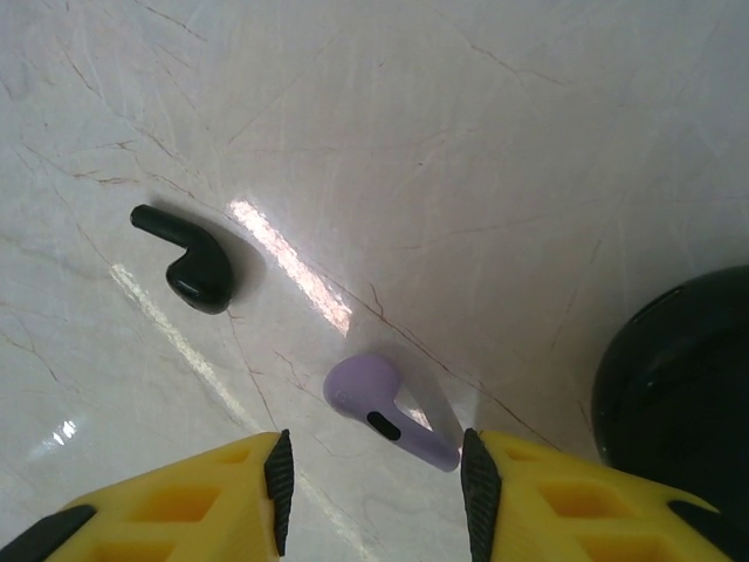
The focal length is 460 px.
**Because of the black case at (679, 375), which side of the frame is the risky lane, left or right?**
right

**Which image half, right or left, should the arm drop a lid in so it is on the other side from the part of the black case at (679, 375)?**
left

